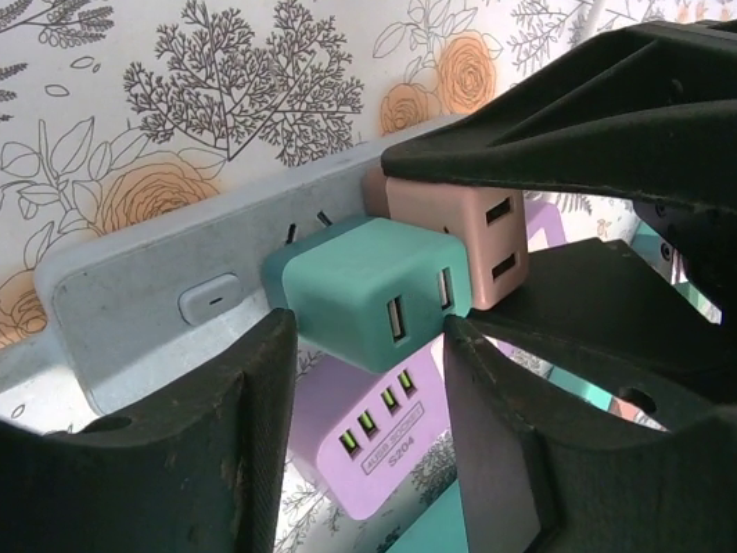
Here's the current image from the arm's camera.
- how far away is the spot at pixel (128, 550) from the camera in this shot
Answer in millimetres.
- About 57 mm from the camera.
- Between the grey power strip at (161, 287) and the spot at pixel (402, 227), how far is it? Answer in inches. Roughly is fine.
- It's about 3 in.
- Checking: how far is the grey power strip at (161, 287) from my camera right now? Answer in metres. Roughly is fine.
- The camera is 0.14 m from the grey power strip at (161, 287).
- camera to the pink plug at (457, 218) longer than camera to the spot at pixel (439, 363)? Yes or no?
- No
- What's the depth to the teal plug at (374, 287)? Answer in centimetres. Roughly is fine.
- I'd say 13 cm.
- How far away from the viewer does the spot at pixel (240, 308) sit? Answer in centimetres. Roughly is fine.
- It's about 16 cm away.
